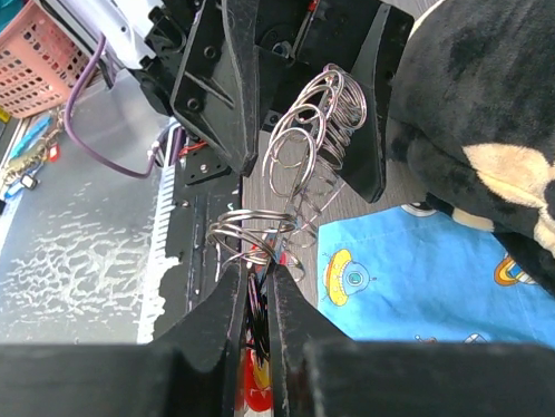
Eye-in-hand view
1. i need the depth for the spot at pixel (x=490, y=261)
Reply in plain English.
The spot at pixel (x=490, y=261) sits about 35.5 cm away.
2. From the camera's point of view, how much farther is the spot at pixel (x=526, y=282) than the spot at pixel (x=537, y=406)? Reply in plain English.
It's 30.3 cm deeper.
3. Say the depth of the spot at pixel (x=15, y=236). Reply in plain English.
The spot at pixel (x=15, y=236) sits about 71.8 cm away.
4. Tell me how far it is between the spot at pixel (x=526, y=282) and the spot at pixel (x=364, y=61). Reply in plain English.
Estimated: 21.0 cm.
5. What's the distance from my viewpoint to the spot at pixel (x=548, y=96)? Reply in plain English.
About 22.9 cm.
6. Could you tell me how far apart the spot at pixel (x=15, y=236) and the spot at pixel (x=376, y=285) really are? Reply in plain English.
62.6 cm or so.
